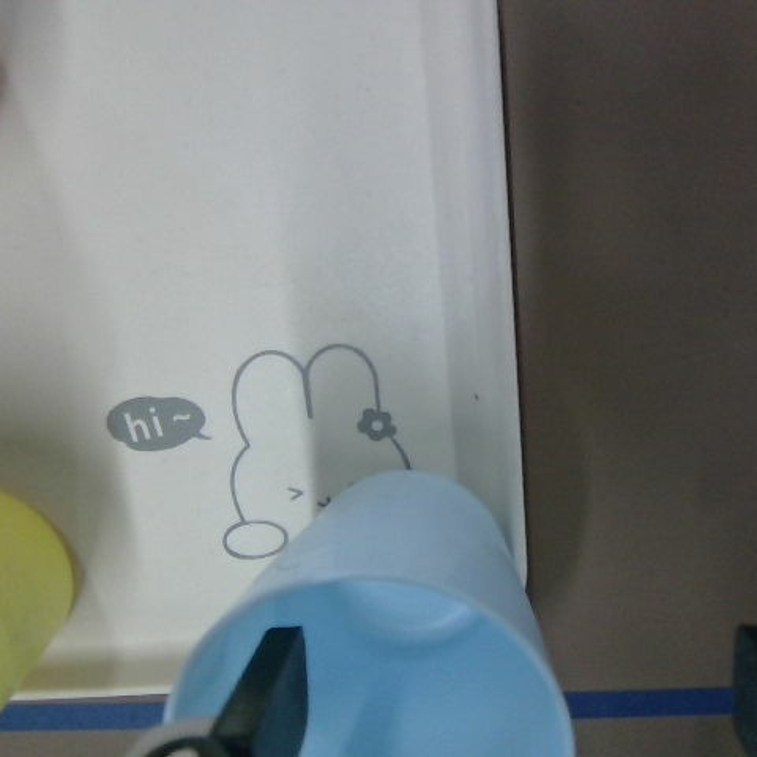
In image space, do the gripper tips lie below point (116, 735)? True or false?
false

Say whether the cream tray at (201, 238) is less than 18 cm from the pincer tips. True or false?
true

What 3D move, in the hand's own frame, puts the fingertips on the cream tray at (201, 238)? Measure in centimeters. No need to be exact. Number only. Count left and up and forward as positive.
+9, +9, +5

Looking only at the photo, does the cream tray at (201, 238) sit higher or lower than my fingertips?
higher

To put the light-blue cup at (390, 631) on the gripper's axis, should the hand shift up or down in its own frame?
down

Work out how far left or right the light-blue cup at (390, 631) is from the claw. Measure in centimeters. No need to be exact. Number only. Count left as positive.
+4

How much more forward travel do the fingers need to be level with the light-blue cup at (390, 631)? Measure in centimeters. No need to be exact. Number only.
5

